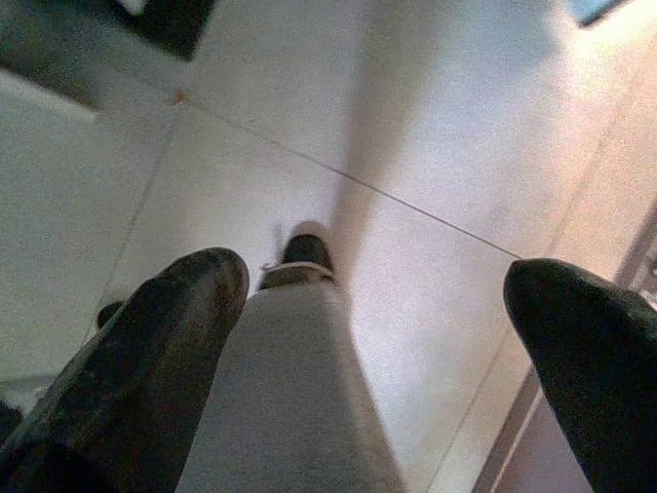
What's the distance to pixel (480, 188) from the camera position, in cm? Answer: about 58.6 centimeters
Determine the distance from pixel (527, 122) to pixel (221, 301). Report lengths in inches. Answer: about 23.5 inches
